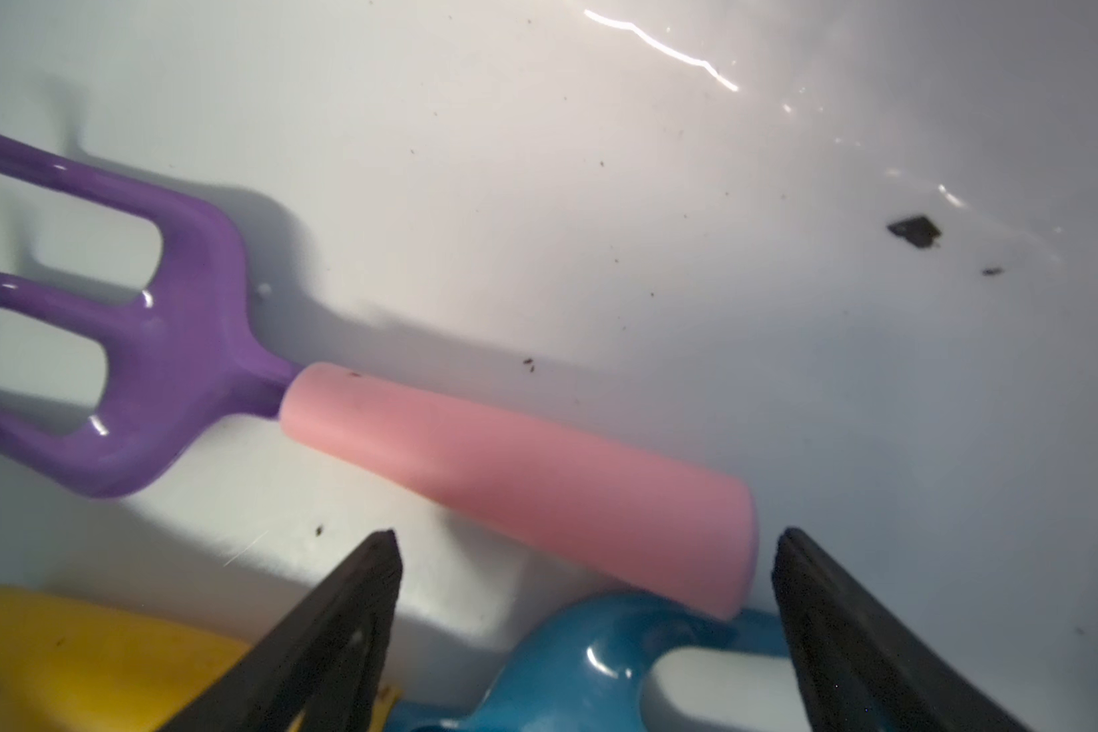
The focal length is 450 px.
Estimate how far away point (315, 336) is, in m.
0.117
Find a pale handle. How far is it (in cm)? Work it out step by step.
Pixel: (584, 503)
Edges: (292, 383), (755, 558)
Span in pixels = √((755 − 292)² + (558 − 383)²) = 495 px
Actual span ≈ 10.2 cm
Distance from the camera = focal length × actual span / span in pixels = 450 × 10.2 / 495 = 9.3 cm
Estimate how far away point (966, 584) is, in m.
0.106
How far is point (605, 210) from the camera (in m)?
0.118
